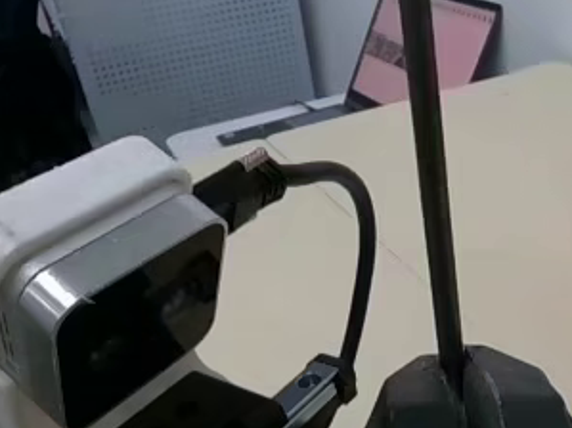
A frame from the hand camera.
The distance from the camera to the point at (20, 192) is 143 millimeters.
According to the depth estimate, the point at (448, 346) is 95 millimeters from the camera.
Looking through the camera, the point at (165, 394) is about 176 millimeters away.
